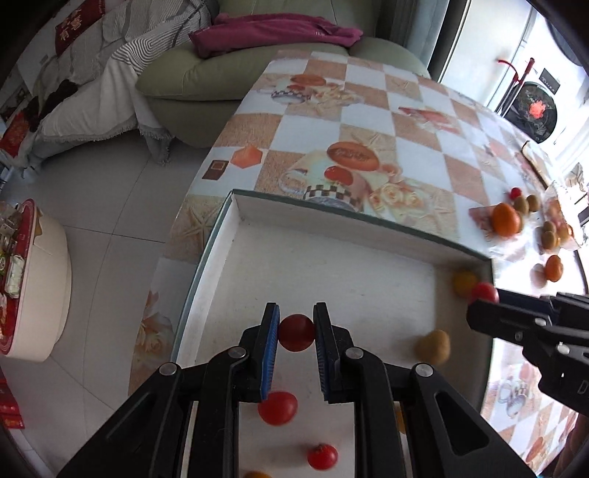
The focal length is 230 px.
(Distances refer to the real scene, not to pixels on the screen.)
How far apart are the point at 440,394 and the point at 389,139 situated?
24.5 centimetres

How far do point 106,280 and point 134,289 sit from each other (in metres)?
0.183

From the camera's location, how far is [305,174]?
0.635 feet

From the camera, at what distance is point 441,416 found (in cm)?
4.3

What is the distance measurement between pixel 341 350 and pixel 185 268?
0.131m

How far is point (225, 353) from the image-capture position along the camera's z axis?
7.7cm

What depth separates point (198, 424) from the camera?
1.72 inches

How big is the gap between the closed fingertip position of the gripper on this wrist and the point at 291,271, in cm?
3.5

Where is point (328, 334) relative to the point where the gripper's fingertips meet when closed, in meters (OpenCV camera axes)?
(0.014, 0.001, -0.039)

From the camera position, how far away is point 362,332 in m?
0.142

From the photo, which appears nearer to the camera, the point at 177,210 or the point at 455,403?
the point at 455,403

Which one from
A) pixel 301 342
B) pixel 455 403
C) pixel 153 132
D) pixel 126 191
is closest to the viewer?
pixel 455 403

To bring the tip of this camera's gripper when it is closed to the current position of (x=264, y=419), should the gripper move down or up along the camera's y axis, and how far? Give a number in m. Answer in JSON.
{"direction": "down", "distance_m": 0.063}

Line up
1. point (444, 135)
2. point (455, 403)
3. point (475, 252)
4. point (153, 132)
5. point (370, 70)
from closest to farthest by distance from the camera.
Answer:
point (455, 403) → point (475, 252) → point (444, 135) → point (370, 70) → point (153, 132)

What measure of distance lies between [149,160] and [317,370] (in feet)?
4.065

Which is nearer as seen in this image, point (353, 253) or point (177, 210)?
point (353, 253)

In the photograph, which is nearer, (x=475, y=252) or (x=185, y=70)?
(x=475, y=252)

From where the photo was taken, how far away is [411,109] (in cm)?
24.9

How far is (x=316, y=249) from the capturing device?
0.164m

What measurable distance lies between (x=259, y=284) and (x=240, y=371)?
84mm

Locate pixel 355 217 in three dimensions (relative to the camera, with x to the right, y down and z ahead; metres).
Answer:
(0.039, -0.022, 0.144)

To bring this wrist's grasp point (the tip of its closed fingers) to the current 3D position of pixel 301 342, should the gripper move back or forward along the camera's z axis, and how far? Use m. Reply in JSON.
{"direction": "back", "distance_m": 0.020}

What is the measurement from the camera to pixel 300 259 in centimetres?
16.1

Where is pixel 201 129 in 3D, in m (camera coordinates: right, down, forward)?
(-0.350, -0.450, 0.699)

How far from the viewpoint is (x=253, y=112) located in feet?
0.756

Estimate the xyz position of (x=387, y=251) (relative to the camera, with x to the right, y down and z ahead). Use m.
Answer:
(0.069, 0.000, 0.165)

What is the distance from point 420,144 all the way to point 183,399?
303 millimetres
